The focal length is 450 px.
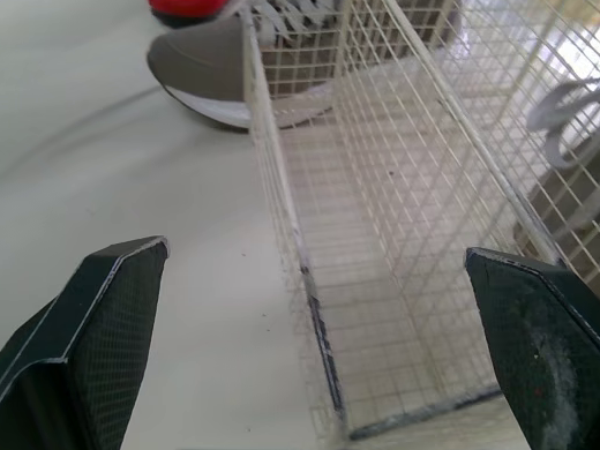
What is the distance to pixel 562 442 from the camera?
67mm

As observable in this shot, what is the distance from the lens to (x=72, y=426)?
6.1 centimetres

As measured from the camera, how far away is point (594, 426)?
2.44 inches

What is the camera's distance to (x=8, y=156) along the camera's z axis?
32.0 cm

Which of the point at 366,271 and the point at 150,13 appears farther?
the point at 150,13

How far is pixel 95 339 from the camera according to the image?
0.209 ft

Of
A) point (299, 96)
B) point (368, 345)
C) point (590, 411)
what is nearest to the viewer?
point (590, 411)

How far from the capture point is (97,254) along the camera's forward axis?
0.256 ft

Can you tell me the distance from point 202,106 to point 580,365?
1.001 feet

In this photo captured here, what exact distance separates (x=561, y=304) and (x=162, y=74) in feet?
1.02

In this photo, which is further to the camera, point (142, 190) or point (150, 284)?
point (142, 190)

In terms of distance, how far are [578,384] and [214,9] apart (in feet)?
1.48

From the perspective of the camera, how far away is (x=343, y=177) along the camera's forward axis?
0.32m

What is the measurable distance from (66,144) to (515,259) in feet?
1.08

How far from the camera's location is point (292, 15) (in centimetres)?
31.6

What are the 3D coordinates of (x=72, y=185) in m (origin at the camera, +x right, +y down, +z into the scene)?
(-0.156, -0.027, 0.305)

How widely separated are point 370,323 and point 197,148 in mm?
177

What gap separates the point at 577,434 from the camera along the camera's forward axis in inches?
2.53

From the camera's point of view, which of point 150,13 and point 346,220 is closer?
point 346,220

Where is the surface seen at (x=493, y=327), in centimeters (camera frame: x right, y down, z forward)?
(3.9, 2.1, 9.1)

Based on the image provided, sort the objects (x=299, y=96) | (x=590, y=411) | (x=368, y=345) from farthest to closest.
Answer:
(x=299, y=96) → (x=368, y=345) → (x=590, y=411)

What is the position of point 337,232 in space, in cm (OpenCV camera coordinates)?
(2.4, 0.5, 28.7)
